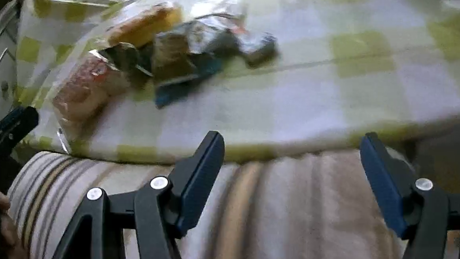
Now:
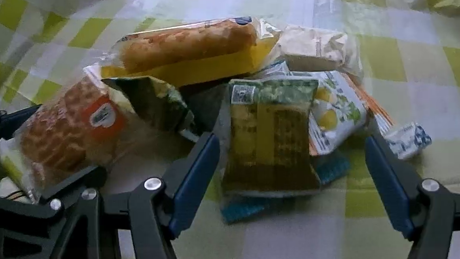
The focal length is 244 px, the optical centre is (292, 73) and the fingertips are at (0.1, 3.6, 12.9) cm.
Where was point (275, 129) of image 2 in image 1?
[169, 45]
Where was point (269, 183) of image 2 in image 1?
[171, 75]
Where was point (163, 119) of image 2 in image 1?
[128, 62]
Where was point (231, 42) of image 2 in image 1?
[157, 16]
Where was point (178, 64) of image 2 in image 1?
[133, 34]
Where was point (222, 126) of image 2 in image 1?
[153, 55]
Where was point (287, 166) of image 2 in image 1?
[176, 61]
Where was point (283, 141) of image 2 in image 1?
[173, 49]
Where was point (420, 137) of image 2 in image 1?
[267, 38]
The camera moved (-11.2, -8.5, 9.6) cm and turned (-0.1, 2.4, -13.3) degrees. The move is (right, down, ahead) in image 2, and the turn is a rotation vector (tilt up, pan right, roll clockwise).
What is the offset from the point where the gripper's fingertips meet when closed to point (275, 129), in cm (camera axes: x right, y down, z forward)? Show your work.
Same point in image 1: (169, 45)
Lens distortion: too large to triangulate
Estimated depth ≈ 12.0 cm
Right of the camera = (x - centre x) * depth / focal length = (275 - 292) * 12.0 / 244 = -0.8 cm
Down from the camera = (y - centre y) * depth / focal length = (129 - 73) * 12.0 / 244 = 2.8 cm
Offset = (right, down, depth) - fingertips = (-0.8, 2.8, 12.0) - (0.1, 3.6, 12.9) = (-0.9, -0.8, -0.9) cm
If I closed now, would that point be between the fingertips? maybe
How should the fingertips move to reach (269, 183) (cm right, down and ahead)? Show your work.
Same point in image 1: (171, 75)
Lens distortion: too large to triangulate
Estimated depth ≈ 11.6 cm
Right of the camera ≈ -1.2 cm
Down from the camera ≈ 5.7 cm
Offset = (right, down, depth) - fingertips = (-1.2, 5.7, 11.6) - (0.1, 3.6, 12.9) = (-1.3, 2.1, -1.3) cm
If I closed now, would that point be between the fingertips? maybe
